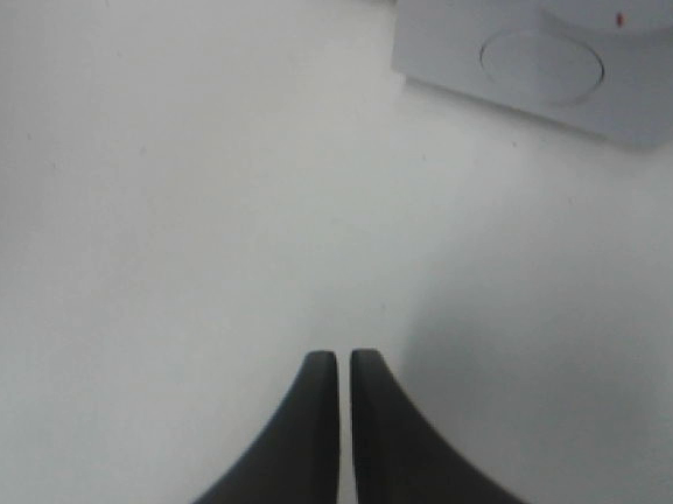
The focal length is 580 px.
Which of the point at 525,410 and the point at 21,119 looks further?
the point at 21,119

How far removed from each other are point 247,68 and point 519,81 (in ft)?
0.35

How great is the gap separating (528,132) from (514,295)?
0.207ft

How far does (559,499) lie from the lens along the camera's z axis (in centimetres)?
19.5

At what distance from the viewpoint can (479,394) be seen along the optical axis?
7.95 inches

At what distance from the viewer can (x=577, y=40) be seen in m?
0.15

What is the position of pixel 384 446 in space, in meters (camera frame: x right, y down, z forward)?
(0.007, 0.027, 0.082)

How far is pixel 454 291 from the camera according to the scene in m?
0.21

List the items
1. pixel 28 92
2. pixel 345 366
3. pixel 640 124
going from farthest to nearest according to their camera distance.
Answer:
pixel 28 92, pixel 345 366, pixel 640 124

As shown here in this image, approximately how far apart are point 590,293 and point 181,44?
18.3 centimetres

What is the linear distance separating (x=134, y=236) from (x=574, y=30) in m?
0.16

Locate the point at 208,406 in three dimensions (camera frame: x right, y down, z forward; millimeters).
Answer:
(-44, 53, 203)

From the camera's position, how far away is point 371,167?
0.723 ft

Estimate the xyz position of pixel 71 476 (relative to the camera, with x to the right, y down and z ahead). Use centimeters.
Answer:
(-8.9, 7.5, 19.9)

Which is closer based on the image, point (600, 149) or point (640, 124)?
point (640, 124)

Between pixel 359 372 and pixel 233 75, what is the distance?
16.2cm

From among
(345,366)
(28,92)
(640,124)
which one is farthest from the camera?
(28,92)

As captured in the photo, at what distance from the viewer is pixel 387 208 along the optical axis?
0.711ft

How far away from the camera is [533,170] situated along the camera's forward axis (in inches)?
8.61

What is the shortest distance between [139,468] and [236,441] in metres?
0.03

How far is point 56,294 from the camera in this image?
21.3 centimetres

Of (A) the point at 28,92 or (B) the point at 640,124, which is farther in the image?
(A) the point at 28,92

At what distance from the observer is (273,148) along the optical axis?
0.22 meters
